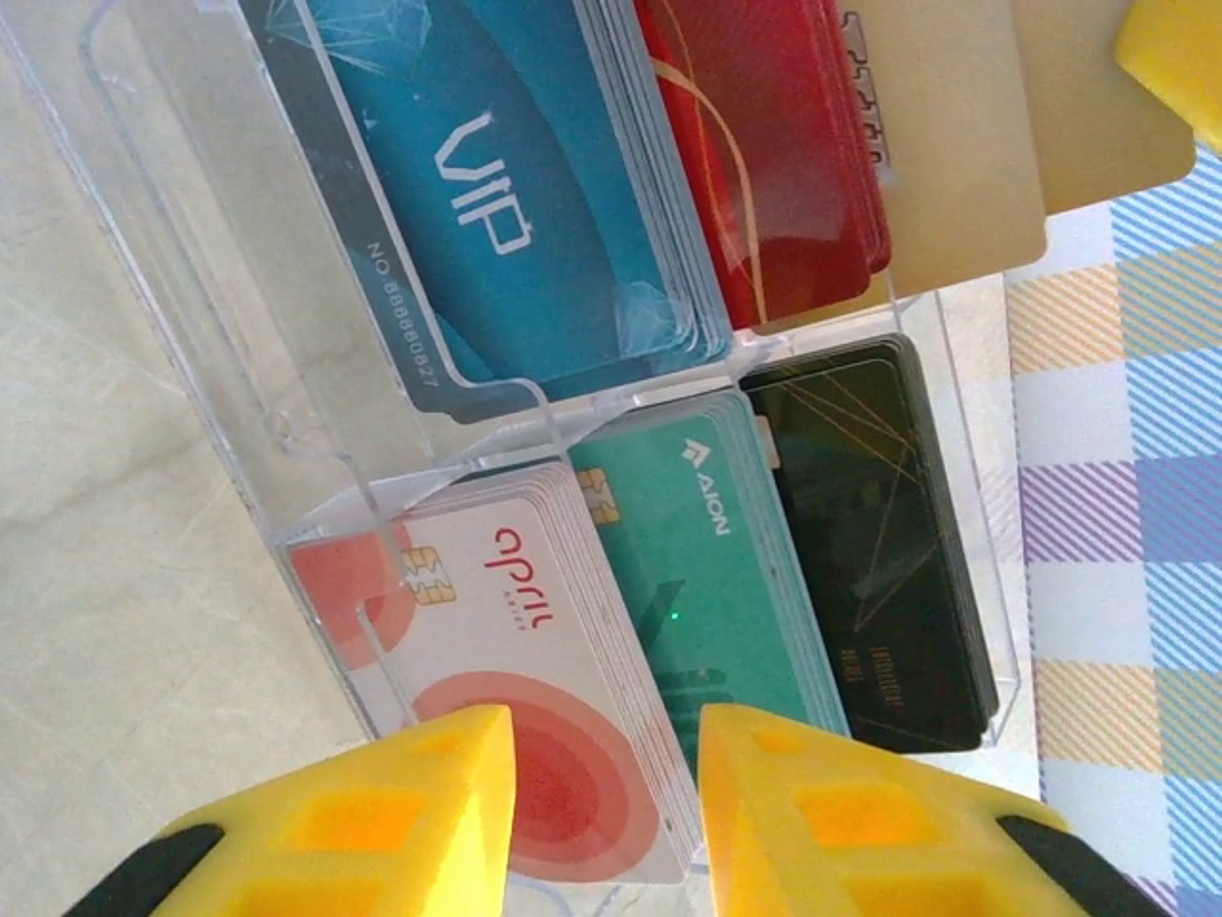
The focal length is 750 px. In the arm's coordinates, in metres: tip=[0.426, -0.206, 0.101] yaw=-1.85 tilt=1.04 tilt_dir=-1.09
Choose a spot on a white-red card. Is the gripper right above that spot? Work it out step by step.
White-red card: pixel (506, 652)
Where the gripper would land: (277, 695)
Gap right in the picture ≈ 0.023 m
Gap up in the picture ≈ 0.009 m
Picture right, in the arm's axes = (cos(yaw), sin(yaw)) = (cos(-1.85), sin(-1.85)) = (-0.276, -0.961)
Picture up, in the arm's axes = (-sin(yaw), cos(yaw)) = (0.961, -0.276)
Move = gap right × picture right + gap up × picture up = 0.023 × (-0.276, -0.961) + 0.009 × (0.961, -0.276) = (0.002, -0.025) m
New position = tip + move = (0.426, -0.206) + (0.002, -0.025) = (0.428, -0.231) m
Distance to move = √(0.002² + (-0.025)²) = 0.025 m
Lined up (within 0.02 m)? 0.025 ≥ 0.02, so no
